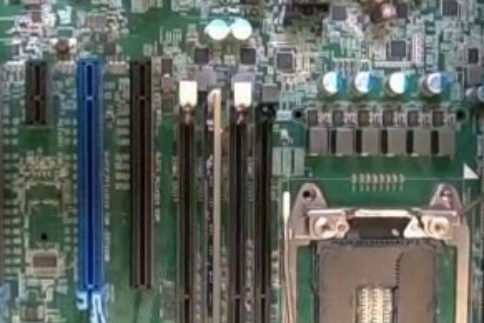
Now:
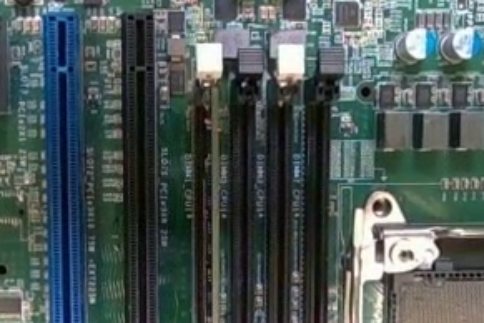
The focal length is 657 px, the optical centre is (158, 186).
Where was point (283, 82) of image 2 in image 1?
[239, 107]
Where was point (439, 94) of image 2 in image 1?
[349, 116]
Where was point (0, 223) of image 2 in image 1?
[44, 204]
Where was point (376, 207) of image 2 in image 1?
[306, 194]
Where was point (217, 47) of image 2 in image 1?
[193, 84]
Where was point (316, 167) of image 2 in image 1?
[262, 166]
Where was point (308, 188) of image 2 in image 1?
[257, 181]
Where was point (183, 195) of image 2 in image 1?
[171, 185]
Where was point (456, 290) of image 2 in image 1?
[361, 253]
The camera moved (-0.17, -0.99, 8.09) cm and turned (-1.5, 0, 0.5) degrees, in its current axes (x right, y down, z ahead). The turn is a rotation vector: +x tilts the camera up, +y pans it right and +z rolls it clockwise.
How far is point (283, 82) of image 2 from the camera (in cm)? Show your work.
In image 1: (239, 107)
Lens distortion: small
With the camera's turn undone = (239, 107) rotated by (1.5, 0, -0.5) degrees = (239, 89)
Parallax in x = 239 − 283 = -44 px
Pixels from centre = 239 − 158 = 81 px
Depth = (focal length × move right − pixels from centre × move ahead) ÷ parallax = (657 × (-0.17) − 81 × 8.09) ÷ (-44) = (-111.69 − 655.29) ÷ (-44) = -766.98 ÷ (-44) = 17.4 cm
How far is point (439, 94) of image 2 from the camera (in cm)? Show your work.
In image 1: (349, 116)
Lens distortion: small
With the camera's turn undone = (349, 116) rotated by (1.5, 0, -0.5) degrees = (349, 97)
Parallax in x = 349 − 439 = -90 px
Pixels from centre = 349 − 158 = 191 px
Depth = (focal length × move right − pixels from centre × move ahead) ÷ parallax = (657 × (-0.17) − 191 × 8.09) ÷ (-90) = (-111.69 − 1545.19) ÷ (-90) = -1656.88 ÷ (-90) = 18.4 cm
